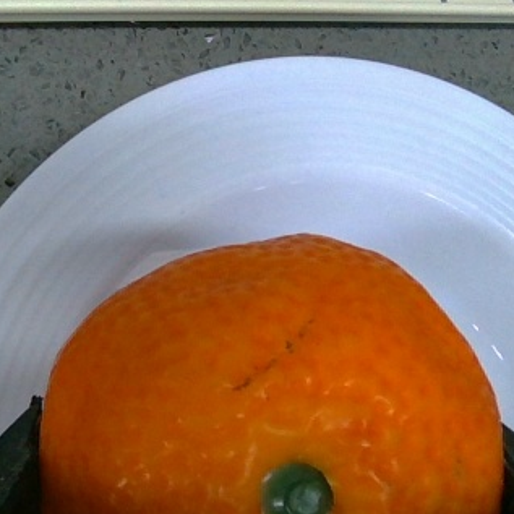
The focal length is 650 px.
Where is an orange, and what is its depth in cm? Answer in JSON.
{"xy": [248, 360], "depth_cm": 7.6}
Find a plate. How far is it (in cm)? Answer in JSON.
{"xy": [381, 158], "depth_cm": 17.5}
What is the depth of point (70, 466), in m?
0.082
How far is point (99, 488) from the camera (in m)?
0.078
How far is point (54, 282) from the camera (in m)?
0.151
